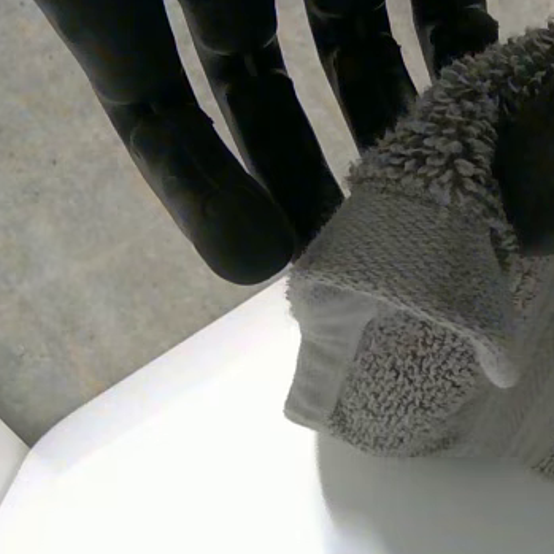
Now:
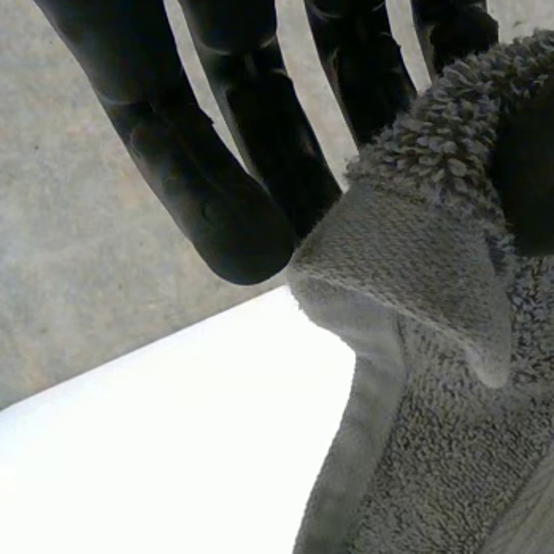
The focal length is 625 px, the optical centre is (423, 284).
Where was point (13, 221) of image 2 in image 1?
[45, 237]
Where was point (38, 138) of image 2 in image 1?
[55, 153]
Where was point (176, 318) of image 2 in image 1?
[213, 307]
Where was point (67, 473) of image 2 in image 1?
[142, 461]
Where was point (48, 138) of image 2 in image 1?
[64, 152]
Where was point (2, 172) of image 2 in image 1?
[26, 191]
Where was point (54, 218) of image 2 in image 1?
[83, 228]
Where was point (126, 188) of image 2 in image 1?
[145, 188]
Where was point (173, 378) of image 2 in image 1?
[222, 362]
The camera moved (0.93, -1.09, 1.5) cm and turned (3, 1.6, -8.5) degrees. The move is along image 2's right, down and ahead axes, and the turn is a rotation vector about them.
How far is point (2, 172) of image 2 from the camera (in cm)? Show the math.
Same point in image 1: (26, 191)
Lens distortion: too large to triangulate
Estimated depth ≈ 57.6 cm
